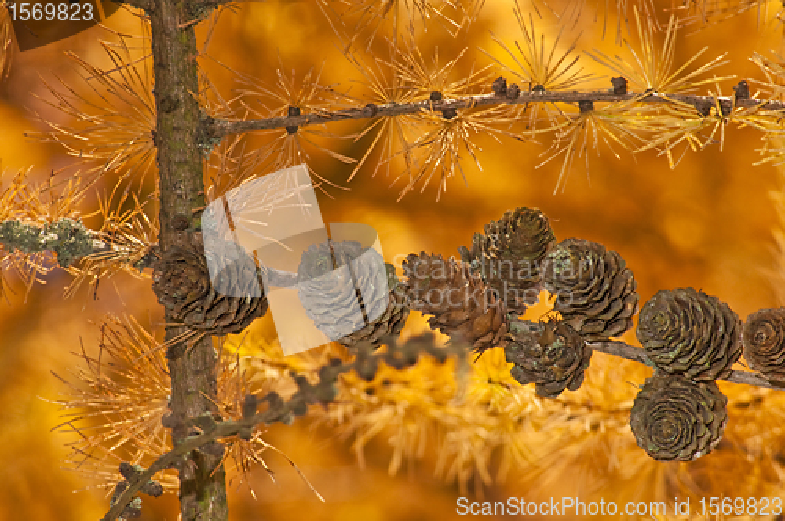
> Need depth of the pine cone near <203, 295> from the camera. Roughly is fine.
234 millimetres
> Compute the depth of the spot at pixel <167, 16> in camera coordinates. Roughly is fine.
253 millimetres
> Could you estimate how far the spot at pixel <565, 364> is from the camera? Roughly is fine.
237 millimetres
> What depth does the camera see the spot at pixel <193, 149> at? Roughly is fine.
259 millimetres
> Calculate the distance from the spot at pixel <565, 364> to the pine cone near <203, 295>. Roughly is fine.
97 millimetres
